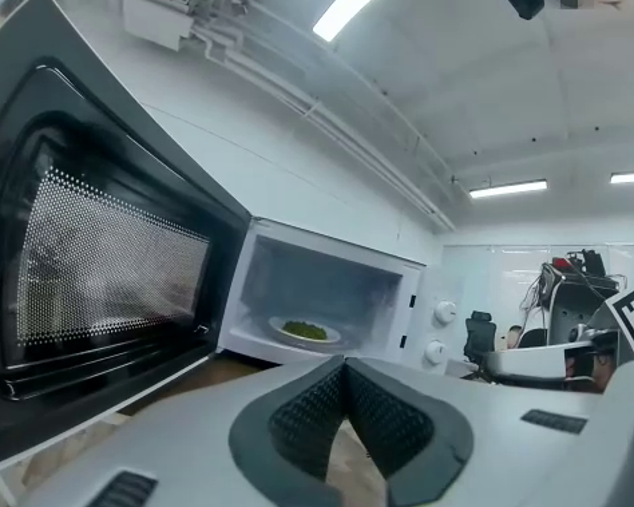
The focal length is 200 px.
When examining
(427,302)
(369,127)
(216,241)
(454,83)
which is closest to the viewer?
(216,241)

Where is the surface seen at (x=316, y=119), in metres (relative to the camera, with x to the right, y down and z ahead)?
(-0.049, -1.596, 2.169)

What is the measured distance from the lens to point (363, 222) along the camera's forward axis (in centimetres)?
303.9

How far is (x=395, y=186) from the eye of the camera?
303.9 cm

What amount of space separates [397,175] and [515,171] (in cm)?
239.2

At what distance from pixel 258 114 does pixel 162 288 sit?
274.0cm

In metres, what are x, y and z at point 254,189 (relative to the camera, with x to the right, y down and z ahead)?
(-0.730, -0.738, 2.281)

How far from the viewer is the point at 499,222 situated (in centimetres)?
292.0

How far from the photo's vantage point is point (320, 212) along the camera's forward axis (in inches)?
106.14

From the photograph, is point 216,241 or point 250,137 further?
point 250,137

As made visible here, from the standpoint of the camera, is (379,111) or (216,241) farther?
(379,111)

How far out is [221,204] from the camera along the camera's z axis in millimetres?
243

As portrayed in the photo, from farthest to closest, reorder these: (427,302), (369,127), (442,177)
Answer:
(442,177) > (369,127) > (427,302)

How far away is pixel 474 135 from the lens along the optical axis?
235.2 cm

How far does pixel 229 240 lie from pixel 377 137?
3209 millimetres

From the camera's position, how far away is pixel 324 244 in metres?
0.349

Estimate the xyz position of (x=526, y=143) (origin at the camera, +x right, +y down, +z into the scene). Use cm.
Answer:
(323.0, -179.1, 192.9)

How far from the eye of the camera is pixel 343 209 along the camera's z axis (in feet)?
9.404

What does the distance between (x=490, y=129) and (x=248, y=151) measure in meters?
3.485

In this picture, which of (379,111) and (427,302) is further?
(379,111)

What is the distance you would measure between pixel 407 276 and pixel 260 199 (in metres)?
2.235

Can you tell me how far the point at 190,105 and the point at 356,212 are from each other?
257.4cm

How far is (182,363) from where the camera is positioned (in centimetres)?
22.3
